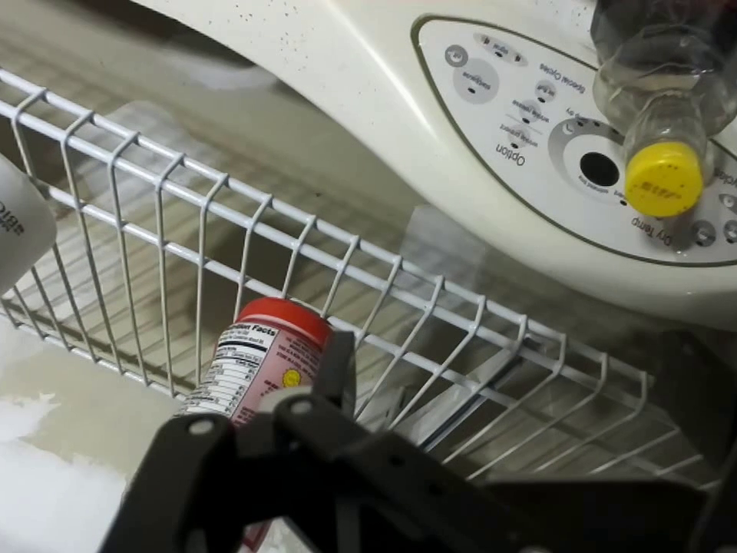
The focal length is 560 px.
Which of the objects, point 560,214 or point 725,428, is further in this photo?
point 560,214

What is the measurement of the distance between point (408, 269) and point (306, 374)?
7.9cm

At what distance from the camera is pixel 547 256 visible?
43.8 centimetres

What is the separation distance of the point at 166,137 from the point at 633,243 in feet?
1.925

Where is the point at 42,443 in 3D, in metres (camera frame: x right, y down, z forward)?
(-0.282, 0.145, 0.507)

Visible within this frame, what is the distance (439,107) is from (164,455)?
0.380 metres

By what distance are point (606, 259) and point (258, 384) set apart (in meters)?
0.292

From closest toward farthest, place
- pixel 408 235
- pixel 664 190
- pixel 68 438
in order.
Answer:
pixel 664 190 → pixel 68 438 → pixel 408 235

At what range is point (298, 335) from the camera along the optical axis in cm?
31.2

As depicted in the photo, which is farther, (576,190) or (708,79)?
(576,190)

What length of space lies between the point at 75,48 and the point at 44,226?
1.872 ft

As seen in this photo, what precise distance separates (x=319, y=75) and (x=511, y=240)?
8.20 inches

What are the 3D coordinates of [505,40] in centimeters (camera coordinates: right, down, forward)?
(10.9, -18.8, 44.3)

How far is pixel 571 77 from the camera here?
1.464 feet

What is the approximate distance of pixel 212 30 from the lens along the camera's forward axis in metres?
0.494

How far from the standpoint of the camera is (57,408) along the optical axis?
524mm

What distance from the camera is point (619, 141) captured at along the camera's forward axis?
44.4 centimetres

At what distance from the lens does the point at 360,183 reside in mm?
782

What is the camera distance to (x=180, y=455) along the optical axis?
3.91 inches

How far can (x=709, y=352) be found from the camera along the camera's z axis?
0.437ft

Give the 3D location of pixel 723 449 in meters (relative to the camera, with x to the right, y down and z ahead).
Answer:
(0.082, 0.040, 0.125)

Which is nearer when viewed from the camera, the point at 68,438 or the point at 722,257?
the point at 722,257

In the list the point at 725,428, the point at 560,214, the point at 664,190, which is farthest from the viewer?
the point at 560,214
